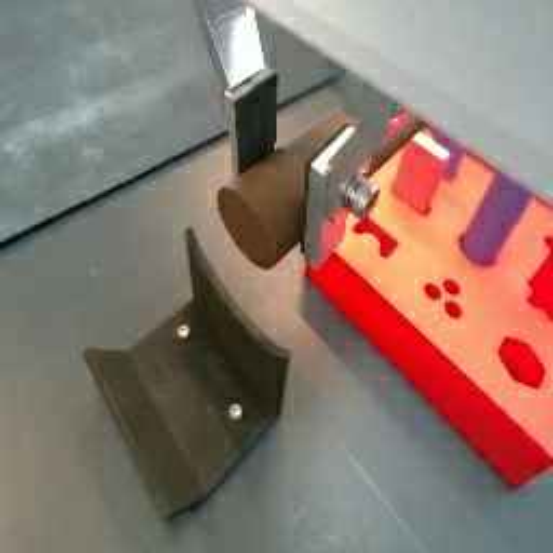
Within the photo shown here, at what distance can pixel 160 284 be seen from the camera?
1.133ft

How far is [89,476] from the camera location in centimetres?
25.0

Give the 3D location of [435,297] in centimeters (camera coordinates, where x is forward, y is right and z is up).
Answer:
(30.5, 15.0, -1.4)

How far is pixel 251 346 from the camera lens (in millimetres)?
260

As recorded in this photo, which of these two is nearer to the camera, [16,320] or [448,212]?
[16,320]

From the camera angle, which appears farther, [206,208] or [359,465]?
[206,208]

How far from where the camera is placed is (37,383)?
0.928 feet

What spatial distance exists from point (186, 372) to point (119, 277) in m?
0.118

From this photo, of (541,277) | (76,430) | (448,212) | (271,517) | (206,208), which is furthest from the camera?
(206,208)

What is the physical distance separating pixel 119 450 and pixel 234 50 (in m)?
0.237

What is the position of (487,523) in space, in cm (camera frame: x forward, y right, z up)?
(25.2, 16.4, -14.1)

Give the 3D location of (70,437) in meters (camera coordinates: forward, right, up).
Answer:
(0.263, -0.158, -0.095)

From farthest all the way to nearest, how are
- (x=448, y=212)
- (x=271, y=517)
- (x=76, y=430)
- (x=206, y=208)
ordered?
(x=206, y=208) → (x=448, y=212) → (x=76, y=430) → (x=271, y=517)

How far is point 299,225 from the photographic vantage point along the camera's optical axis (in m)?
0.137

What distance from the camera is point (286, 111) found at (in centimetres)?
53.5

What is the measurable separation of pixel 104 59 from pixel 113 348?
27.3cm

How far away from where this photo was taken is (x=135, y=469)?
0.835 feet

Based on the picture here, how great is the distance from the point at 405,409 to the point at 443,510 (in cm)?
6.3

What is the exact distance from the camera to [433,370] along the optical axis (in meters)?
0.282

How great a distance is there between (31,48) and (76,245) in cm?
17.2

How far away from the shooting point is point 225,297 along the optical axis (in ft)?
0.888

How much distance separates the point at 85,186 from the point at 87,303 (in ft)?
0.396
